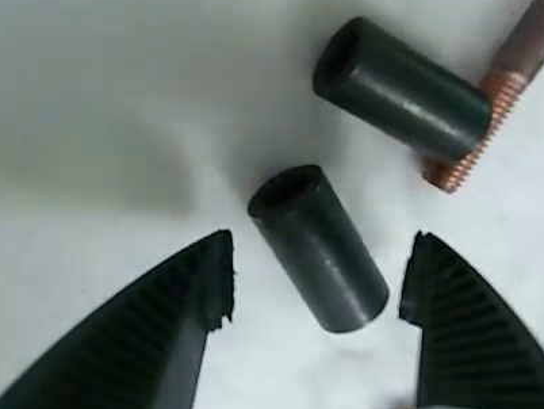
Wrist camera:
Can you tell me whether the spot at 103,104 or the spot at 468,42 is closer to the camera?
The spot at 103,104
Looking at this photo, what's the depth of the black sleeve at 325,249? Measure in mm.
139 millimeters
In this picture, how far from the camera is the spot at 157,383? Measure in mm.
93 millimeters
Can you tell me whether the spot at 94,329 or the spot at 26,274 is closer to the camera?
The spot at 94,329
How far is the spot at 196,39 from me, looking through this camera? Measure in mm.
128 millimeters
